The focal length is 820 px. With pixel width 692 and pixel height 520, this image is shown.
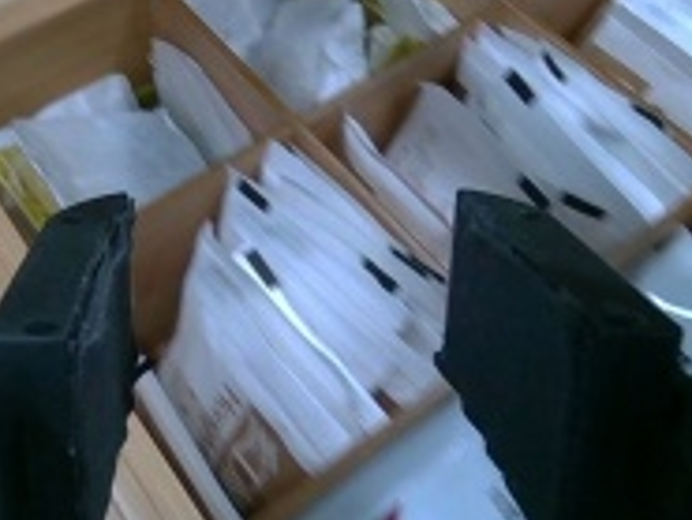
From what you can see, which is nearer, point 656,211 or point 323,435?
point 323,435

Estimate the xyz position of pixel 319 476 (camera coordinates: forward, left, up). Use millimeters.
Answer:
(152, 5, -39)

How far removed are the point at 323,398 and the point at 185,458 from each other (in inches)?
1.16

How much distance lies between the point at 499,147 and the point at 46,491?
0.145 metres

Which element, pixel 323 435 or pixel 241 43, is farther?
pixel 241 43

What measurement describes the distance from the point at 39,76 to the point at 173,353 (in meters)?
0.090

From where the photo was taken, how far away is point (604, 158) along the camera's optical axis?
0.630 ft

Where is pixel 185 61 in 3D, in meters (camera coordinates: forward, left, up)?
(0.213, 0.043, 0.053)

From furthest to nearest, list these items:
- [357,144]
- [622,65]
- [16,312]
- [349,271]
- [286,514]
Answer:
[622,65]
[357,144]
[349,271]
[286,514]
[16,312]

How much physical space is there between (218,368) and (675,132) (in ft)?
0.380

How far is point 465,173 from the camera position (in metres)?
0.199

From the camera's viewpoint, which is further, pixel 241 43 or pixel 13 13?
pixel 241 43

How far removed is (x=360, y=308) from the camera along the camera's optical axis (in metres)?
0.171

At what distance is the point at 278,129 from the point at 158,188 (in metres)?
0.035

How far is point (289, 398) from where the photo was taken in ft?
0.543

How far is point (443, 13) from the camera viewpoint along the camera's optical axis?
0.228 m

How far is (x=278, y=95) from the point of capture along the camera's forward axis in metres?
0.215

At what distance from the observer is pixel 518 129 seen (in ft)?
0.646

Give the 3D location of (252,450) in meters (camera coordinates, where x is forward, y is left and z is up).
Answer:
(0.166, 0.019, -0.038)

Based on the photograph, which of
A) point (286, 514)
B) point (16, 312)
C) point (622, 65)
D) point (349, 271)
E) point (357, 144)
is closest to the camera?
point (16, 312)

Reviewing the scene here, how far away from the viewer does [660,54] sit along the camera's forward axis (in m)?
0.217

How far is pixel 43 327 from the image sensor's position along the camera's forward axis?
0.232ft

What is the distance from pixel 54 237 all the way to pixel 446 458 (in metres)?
0.098
